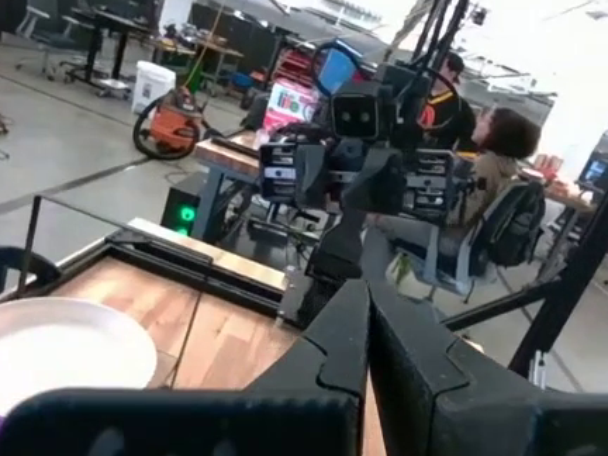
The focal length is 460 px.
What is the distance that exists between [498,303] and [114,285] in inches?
24.09

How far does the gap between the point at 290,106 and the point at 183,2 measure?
3426 mm

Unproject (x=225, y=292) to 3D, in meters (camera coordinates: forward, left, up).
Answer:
(0.789, 0.132, -0.109)

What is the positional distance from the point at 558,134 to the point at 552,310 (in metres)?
4.309

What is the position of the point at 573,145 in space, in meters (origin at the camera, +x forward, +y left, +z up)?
(4.240, -2.613, 0.798)

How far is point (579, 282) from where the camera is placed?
0.693 meters

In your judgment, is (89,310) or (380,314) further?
(89,310)

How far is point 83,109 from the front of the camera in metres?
4.884

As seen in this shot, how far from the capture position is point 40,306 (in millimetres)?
532

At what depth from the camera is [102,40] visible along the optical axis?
16.374 feet

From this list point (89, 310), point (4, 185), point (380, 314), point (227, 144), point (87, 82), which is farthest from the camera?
point (87, 82)

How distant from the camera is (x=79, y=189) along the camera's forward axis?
9.991 feet

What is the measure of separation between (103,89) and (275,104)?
3933mm

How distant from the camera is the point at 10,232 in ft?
7.784

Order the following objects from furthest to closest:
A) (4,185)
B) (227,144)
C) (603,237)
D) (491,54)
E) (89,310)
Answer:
(491,54), (4,185), (227,144), (603,237), (89,310)

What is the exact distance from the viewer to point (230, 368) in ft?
2.068

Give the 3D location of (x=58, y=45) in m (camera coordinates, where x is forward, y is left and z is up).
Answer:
(4.993, 2.641, 1.966)

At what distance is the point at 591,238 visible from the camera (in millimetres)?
672

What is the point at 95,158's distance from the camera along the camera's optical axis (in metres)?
3.684

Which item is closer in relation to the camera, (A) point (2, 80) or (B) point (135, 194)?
(B) point (135, 194)

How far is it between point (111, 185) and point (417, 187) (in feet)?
10.633

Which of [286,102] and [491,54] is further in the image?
[491,54]

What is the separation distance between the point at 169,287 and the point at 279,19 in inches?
180.35
